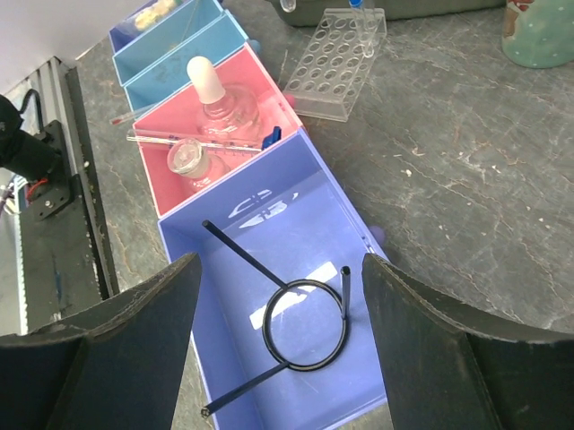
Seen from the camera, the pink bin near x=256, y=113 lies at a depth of 0.400 metres.
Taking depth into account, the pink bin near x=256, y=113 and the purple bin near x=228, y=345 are 0.250 metres apart.
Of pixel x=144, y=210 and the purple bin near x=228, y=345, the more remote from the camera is pixel x=144, y=210.
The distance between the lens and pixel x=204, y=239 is 0.389 metres.
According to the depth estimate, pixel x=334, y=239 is 0.344 metres from the camera.
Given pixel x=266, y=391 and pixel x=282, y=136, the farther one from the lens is pixel x=282, y=136.
